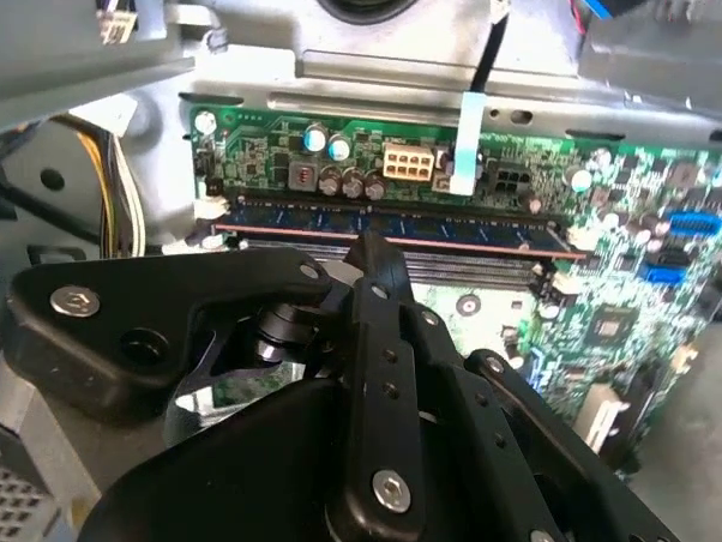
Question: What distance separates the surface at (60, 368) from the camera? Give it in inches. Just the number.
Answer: 2.5

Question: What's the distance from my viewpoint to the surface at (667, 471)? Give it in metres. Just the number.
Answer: 0.255

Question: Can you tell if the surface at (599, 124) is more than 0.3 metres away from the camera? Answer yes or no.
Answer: no

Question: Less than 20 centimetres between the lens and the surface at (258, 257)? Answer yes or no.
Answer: yes

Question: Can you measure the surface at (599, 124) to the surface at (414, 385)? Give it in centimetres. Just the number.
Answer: 16.3

